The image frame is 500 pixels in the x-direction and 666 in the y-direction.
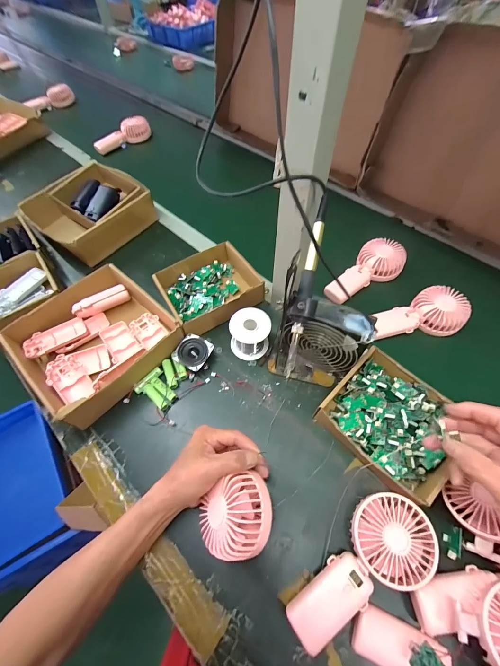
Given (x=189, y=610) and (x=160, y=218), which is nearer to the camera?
(x=189, y=610)

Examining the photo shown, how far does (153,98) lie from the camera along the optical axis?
0.996 metres

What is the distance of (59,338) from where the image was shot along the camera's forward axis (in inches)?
19.38

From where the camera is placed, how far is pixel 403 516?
13.10 inches

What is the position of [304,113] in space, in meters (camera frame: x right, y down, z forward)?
(0.052, -0.208, 0.269)

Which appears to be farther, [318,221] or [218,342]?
[218,342]

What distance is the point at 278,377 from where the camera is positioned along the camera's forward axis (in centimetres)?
46.6

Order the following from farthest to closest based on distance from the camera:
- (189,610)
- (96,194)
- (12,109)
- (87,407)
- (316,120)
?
(12,109) > (96,194) > (87,407) > (189,610) > (316,120)

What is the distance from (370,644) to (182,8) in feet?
6.802

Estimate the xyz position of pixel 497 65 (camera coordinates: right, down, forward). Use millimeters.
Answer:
(411, -444, 472)

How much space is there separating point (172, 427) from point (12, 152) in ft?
3.148

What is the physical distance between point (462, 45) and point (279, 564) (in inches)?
33.10

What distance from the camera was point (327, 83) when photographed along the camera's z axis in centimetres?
24.4

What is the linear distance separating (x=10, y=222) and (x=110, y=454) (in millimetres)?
591

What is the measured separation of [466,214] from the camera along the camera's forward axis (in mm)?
631

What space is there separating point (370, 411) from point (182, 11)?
1.821 m

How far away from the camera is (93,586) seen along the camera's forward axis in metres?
0.296

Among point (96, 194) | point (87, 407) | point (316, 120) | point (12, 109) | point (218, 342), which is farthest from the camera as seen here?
point (12, 109)

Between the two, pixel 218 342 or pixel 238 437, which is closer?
pixel 238 437

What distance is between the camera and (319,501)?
0.379 m

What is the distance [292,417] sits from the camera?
431 millimetres

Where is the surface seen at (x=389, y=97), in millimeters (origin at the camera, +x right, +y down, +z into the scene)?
(279, -470, 567)

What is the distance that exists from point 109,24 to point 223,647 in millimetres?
2239
